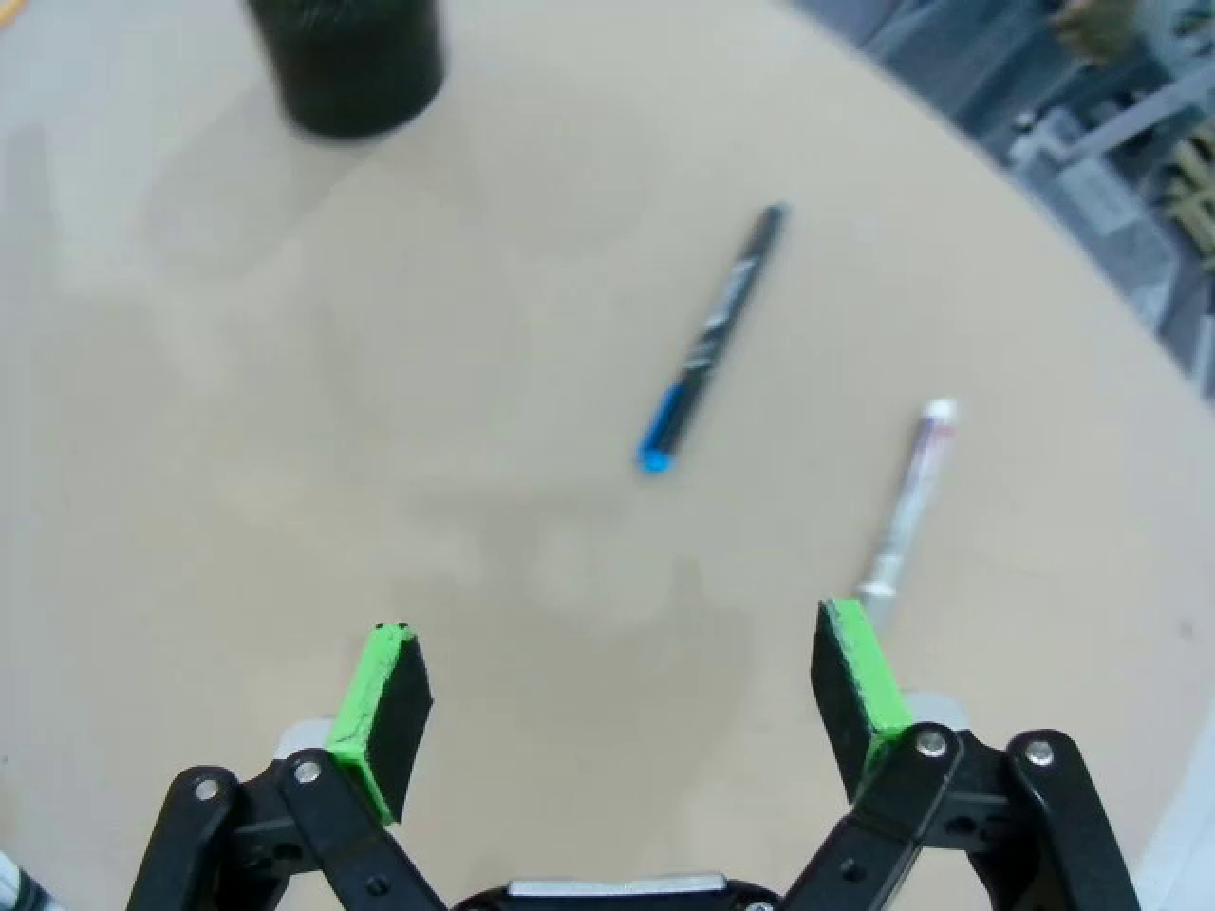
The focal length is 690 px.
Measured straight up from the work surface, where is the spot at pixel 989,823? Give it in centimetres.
~18.8 centimeters
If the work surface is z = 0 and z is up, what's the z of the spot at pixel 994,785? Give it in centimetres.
~18.8 centimeters
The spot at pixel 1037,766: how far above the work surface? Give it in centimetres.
~19.2 centimeters
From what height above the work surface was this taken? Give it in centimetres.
~26.5 centimeters
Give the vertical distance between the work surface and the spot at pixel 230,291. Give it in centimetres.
~0.0 centimeters
